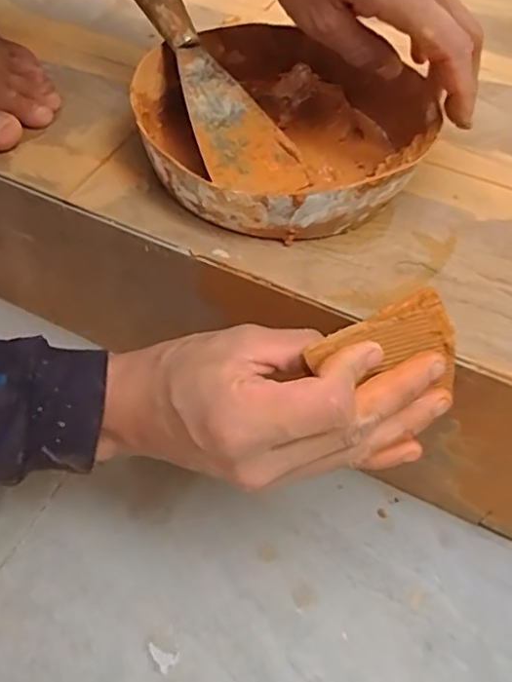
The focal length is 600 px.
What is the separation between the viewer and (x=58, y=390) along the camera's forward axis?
285mm

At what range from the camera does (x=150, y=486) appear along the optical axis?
408mm

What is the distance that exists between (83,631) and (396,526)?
0.663 ft

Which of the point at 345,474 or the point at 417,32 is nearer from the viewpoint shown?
the point at 417,32

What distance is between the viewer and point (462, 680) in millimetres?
369

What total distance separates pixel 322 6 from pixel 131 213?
6.22 inches

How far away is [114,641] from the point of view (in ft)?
1.179

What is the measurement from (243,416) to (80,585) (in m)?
0.192

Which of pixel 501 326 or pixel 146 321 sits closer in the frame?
pixel 501 326

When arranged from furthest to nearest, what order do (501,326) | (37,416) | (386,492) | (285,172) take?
(386,492), (285,172), (501,326), (37,416)

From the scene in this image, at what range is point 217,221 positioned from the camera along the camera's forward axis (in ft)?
1.103

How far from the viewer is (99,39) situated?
0.462m

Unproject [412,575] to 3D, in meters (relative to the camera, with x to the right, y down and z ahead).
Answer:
(0.095, 0.142, 0.399)

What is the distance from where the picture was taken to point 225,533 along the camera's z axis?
39.7cm

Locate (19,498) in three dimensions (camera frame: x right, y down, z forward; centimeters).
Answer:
(-15.2, 10.0, 39.3)

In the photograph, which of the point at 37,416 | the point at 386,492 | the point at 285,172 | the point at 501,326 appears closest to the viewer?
the point at 37,416

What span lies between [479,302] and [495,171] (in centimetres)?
12.4

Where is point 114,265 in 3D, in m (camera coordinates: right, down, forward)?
(-0.090, -0.048, 0.369)

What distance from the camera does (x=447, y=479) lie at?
0.396 meters

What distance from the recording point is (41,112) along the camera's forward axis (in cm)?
37.9

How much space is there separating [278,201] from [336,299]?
0.061 m

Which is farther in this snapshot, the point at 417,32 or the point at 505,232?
the point at 505,232

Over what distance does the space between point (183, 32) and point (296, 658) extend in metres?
0.380
